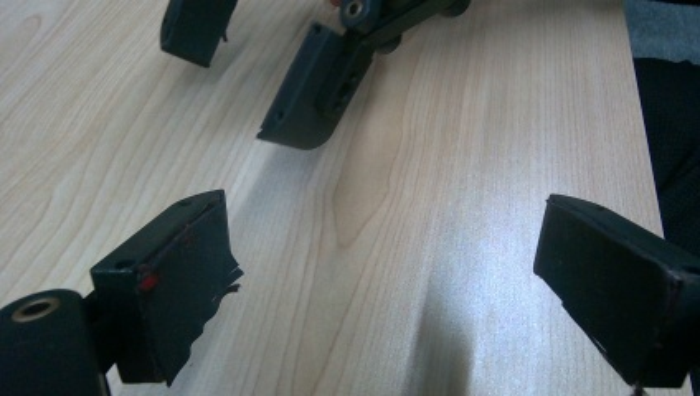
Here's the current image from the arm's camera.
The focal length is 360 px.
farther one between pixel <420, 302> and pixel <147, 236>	Pixel <420, 302>
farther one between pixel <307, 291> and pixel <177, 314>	Pixel <307, 291>
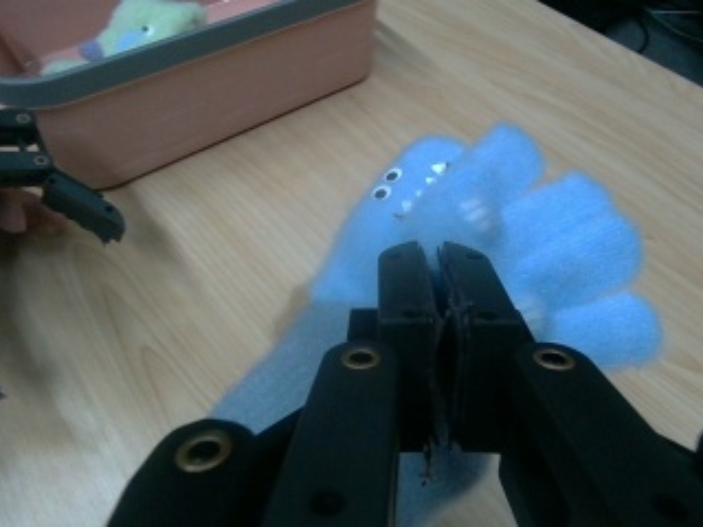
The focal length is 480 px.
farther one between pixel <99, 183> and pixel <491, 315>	Pixel <99, 183>
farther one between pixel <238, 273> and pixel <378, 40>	Pixel <378, 40>
